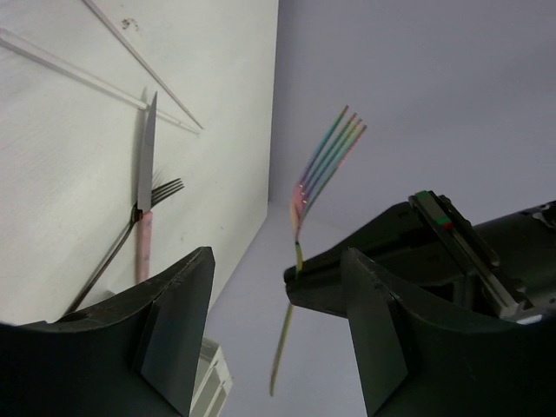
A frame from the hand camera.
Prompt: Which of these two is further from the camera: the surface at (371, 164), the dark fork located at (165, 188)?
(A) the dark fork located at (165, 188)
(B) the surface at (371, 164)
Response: (B)

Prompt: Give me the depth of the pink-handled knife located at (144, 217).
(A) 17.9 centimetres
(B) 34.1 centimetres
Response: (B)

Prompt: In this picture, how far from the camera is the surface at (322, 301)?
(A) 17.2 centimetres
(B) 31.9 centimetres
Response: (A)

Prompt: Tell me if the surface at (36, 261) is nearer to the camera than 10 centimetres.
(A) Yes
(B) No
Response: (B)

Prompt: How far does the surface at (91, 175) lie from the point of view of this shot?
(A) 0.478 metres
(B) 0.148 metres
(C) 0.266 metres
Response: (C)

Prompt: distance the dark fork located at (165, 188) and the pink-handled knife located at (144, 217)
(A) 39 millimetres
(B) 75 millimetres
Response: (A)

